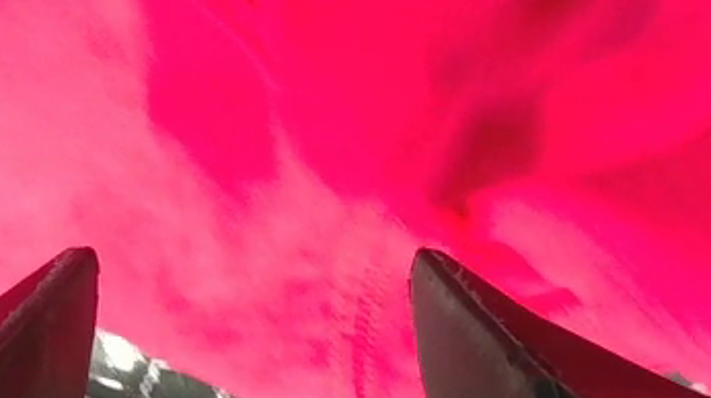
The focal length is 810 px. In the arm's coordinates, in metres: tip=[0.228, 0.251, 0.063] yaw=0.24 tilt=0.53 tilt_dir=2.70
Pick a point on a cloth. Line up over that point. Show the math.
Cloth: at (255, 1)
Going straight down, the gripper lands at: (308, 191)
Gap right in the image ≈ -0.005 m
Gap up in the image ≈ 0.046 m
Image right, in the arm's axes = (cos(yaw), sin(yaw)) = (cos(0.24), sin(0.24)) = (0.971, 0.238)
Image up, in the arm's axes = (-sin(yaw), cos(yaw)) = (-0.238, 0.971)
Move = gap right × image right + gap up × image up = -0.005 × (0.971, 0.238) + 0.046 × (-0.238, 0.971) = (-0.016, 0.043) m
New position = tip + move = (0.228, 0.251) + (-0.016, 0.043) = (0.212, 0.294) m
Distance to move = √((-0.016)² + 0.043²) = 0.046 m
Already lined up (within 0.02 m)? 0.046 ≥ 0.02, so no
